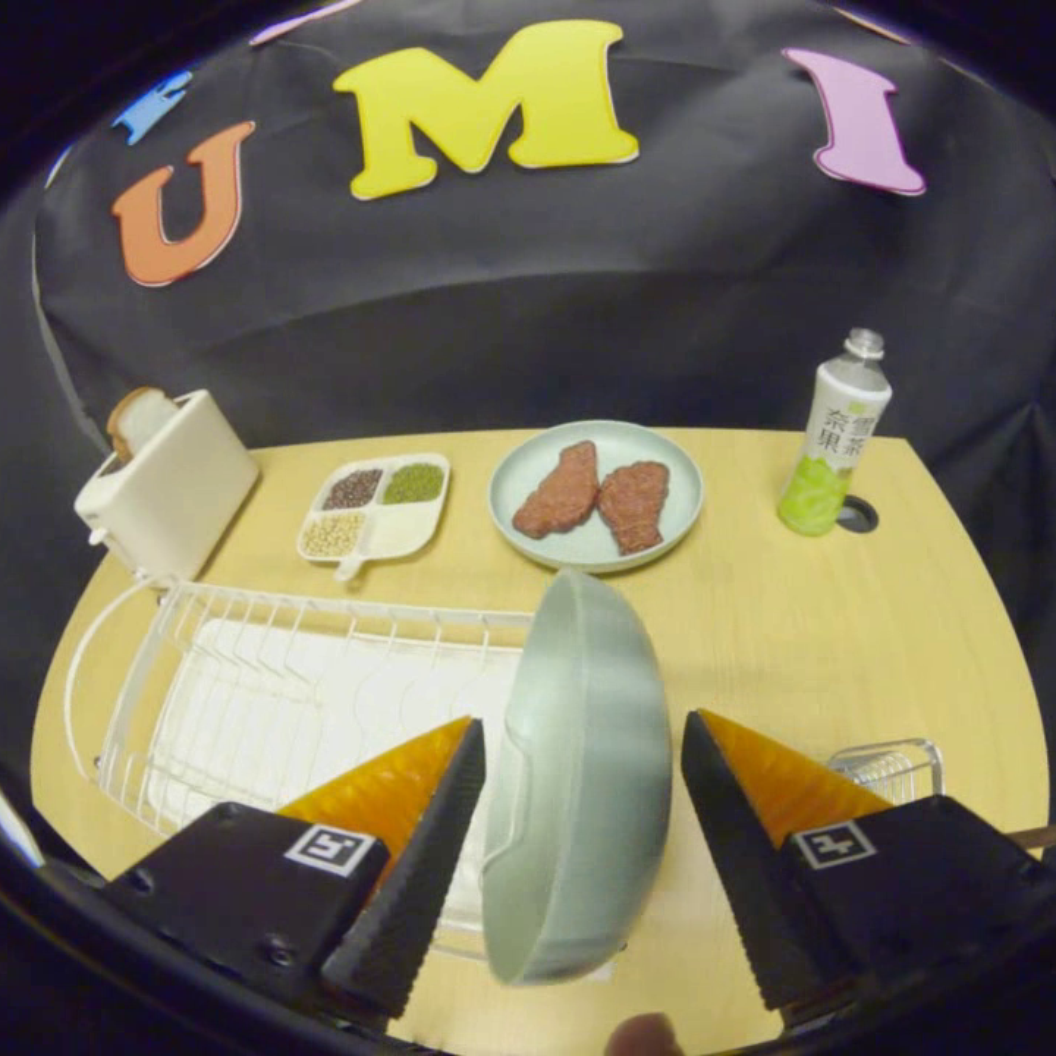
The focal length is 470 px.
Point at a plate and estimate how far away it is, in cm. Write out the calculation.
Location: (580, 547)
Endpoints: (489, 497), (701, 497)
Span in the image = 701 - 489 = 212 px
True span ≈ 21.9 cm
Depth = focal length · true span / span in the image = 470 · 21.9 / 212 = 48.6 cm
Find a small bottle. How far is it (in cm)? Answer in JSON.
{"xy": [854, 386], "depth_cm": 29.7}
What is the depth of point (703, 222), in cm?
42.7
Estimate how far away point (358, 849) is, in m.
0.061
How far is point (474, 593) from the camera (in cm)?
41.3
